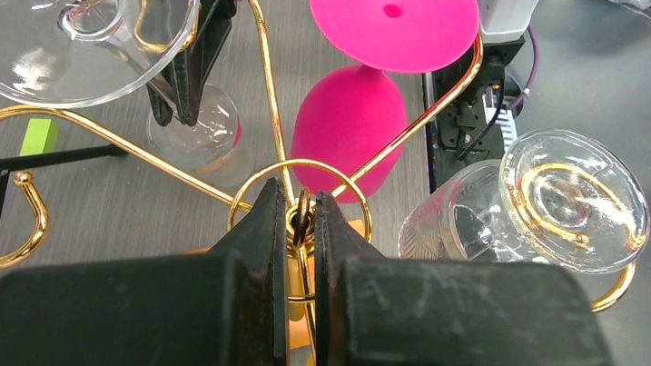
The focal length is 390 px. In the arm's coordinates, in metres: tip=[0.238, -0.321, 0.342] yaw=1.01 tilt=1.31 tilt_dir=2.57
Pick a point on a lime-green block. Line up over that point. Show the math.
Lime-green block: at (40, 140)
Where the gripper would land: (286, 289)
Offset right in the picture ~ -0.296 m
Offset up in the picture ~ 0.158 m
Picture right, in the arm's axes = (cos(yaw), sin(yaw)) = (cos(1.01), sin(1.01)) = (0.532, 0.847)
Picture up, in the arm's axes = (-sin(yaw), cos(yaw)) = (-0.847, 0.532)
Move = offset right * picture right + offset up * picture up = -0.296 * (0.532, 0.847) + 0.158 * (-0.847, 0.532) = (-0.291, -0.167) m
New position = tip + move = (0.238, -0.321) + (-0.291, -0.167) = (-0.053, -0.488) m
Distance to move = sqrt((-0.291)**2 + (-0.167)**2) = 0.336 m
Already lined up (within 0.02 m)? 0.336 >= 0.02, so no
